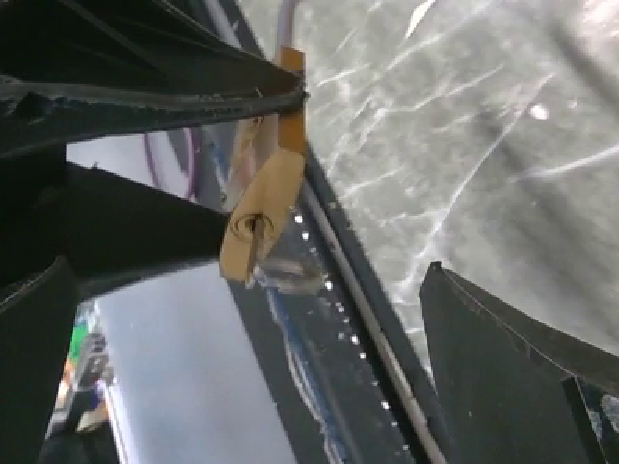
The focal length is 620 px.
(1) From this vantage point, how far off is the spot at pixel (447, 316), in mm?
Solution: It's roughly 133 mm from the lens.
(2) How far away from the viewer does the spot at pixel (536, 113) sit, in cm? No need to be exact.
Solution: 26 cm from the camera.
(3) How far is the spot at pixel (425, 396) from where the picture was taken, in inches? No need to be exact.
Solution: Roughly 13 in from the viewpoint.
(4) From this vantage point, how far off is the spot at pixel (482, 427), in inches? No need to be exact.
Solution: Approximately 4 in.
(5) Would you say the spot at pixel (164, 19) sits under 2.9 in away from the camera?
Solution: No.
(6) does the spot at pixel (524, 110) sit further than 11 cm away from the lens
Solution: Yes.
